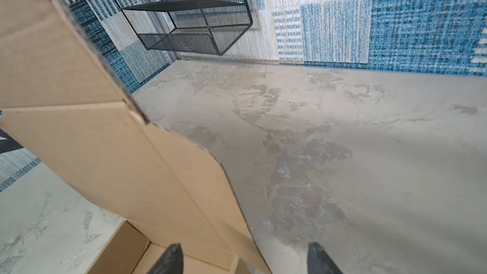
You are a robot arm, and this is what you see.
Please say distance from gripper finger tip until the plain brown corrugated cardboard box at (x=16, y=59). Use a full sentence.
The gap from the gripper tips to the plain brown corrugated cardboard box at (x=16, y=59) is around 12.7 centimetres.
